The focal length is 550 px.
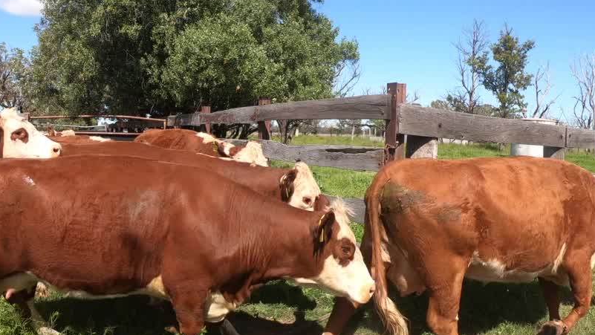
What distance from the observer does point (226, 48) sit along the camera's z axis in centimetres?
1398

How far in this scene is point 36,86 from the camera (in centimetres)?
2057

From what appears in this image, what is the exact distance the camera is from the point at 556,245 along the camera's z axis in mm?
4683

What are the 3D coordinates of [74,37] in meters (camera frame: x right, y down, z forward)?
(-6.66, -3.88, 16.50)

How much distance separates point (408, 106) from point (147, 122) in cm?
1167

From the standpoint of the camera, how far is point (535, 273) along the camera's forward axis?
4745 millimetres

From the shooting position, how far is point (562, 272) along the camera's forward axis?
195 inches

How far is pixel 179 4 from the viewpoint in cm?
1473

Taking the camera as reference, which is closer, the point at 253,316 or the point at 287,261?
the point at 287,261

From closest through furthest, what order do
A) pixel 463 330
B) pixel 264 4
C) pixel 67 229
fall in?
1. pixel 67 229
2. pixel 463 330
3. pixel 264 4

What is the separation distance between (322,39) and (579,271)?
1926 centimetres

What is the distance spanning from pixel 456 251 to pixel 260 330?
2021mm

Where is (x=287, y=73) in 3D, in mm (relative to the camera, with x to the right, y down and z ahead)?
(-334, -3028, 17772)

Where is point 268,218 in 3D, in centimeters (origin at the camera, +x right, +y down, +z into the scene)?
(-23, 41, 439)

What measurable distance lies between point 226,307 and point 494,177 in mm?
2426

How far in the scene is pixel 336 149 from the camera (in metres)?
6.09

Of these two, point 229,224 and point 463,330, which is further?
point 463,330

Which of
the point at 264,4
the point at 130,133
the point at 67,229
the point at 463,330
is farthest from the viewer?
the point at 264,4

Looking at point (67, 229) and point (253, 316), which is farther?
point (253, 316)

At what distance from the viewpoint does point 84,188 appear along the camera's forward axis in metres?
4.12

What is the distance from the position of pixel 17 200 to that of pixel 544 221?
416cm

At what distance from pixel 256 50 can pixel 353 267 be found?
1139 cm

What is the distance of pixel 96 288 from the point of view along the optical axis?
415 cm
